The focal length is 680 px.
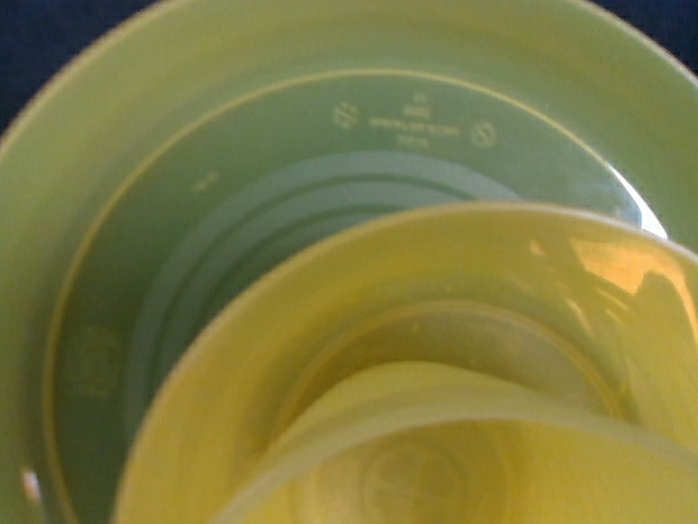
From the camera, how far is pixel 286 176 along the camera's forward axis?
154 millimetres

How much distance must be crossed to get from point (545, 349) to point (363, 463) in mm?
47

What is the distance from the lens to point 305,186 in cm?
15.4

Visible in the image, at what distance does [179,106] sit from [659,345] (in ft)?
0.376

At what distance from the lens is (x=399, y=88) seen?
0.500ft

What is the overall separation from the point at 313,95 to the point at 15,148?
0.062 m

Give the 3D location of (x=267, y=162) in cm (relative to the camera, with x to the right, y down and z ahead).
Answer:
(-1.8, -2.2, 15.4)

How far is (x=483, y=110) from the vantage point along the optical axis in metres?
0.152

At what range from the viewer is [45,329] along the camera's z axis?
15.4cm

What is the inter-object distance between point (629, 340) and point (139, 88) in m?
0.117

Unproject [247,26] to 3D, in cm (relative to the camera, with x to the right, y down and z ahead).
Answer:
(-2.1, -4.9, 14.4)

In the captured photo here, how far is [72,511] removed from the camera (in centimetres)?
15.7

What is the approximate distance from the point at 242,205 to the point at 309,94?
29mm

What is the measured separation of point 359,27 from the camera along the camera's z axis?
0.148 m

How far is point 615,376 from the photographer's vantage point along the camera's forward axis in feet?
0.493

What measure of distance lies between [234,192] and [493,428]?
77 mm

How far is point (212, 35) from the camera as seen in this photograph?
14.3 centimetres

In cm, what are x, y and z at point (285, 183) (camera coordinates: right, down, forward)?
(-1.4, -1.8, 15.4)
